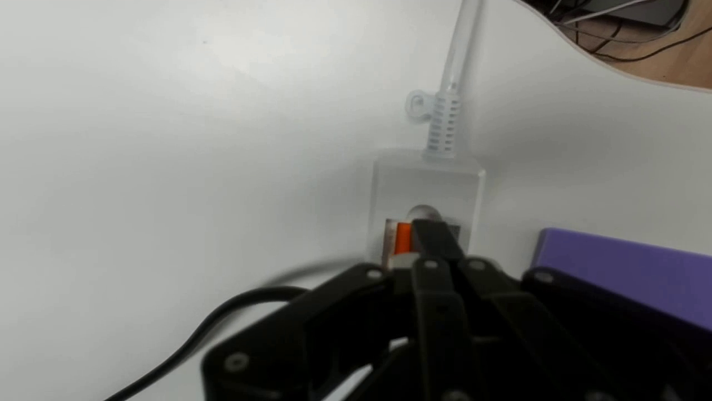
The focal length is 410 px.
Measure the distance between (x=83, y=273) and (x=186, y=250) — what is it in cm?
6.6

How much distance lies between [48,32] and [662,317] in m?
0.281

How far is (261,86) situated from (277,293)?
11.3 centimetres

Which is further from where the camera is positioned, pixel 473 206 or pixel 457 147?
pixel 457 147

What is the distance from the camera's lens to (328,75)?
203 mm

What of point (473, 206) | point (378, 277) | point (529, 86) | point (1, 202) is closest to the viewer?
point (378, 277)

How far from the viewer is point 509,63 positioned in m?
0.197

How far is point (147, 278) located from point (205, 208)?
5.8 cm

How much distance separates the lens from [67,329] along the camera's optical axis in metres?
0.252

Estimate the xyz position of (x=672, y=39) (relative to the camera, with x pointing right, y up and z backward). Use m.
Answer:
(0.668, 0.348, -0.869)

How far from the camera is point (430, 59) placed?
0.198m

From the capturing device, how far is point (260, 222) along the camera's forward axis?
0.740ft

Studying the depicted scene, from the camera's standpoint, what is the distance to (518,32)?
19.3 cm

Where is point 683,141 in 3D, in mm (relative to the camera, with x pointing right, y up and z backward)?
(160, 30, -201)

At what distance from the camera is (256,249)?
23.0 cm

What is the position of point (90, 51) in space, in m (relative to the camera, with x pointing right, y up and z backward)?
(-0.136, 0.077, -0.208)

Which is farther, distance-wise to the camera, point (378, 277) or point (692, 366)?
point (378, 277)

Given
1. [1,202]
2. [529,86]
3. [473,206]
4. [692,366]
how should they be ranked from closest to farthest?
1. [692,366]
2. [473,206]
3. [529,86]
4. [1,202]

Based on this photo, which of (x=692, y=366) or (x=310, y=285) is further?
(x=310, y=285)

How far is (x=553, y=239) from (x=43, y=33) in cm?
28.4

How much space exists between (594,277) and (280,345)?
0.641 ft

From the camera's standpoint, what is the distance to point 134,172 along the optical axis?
0.223 m

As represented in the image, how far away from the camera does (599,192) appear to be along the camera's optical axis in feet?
0.688
